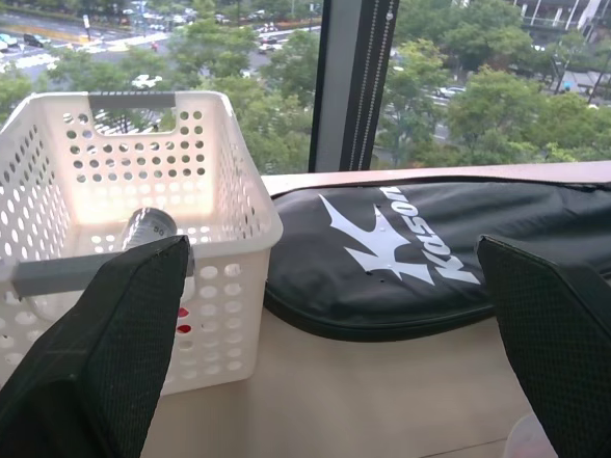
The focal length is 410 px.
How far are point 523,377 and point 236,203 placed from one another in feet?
0.784

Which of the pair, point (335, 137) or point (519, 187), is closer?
point (519, 187)

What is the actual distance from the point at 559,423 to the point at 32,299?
0.191m

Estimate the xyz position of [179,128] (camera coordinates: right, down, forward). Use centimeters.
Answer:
(-10.6, -8.5, 34.6)

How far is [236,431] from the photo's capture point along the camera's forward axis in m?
0.247

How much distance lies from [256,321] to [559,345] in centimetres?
17.9

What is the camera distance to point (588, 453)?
6.5cm

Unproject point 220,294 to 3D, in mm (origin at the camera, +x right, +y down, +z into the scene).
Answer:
(-42, 33, 205)

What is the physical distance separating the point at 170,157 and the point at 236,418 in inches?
8.66

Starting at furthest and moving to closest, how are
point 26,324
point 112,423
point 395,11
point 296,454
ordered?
1. point 395,11
2. point 296,454
3. point 26,324
4. point 112,423

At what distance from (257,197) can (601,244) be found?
0.376 m

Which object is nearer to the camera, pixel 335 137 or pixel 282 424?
pixel 282 424

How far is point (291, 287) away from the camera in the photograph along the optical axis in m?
0.318

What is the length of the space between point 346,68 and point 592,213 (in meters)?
0.417

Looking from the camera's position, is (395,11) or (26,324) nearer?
(26,324)

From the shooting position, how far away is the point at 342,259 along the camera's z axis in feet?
1.170

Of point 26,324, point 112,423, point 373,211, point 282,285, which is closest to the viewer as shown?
point 112,423

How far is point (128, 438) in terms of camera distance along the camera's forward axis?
0.218 ft

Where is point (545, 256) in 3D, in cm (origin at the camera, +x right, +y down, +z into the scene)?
(4.7, 0.5, 8.2)

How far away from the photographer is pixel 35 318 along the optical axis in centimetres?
17.7

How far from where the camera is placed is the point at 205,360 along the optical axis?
241 millimetres

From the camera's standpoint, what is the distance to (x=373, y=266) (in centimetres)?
35.4

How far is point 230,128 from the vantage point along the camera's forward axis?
30.4cm
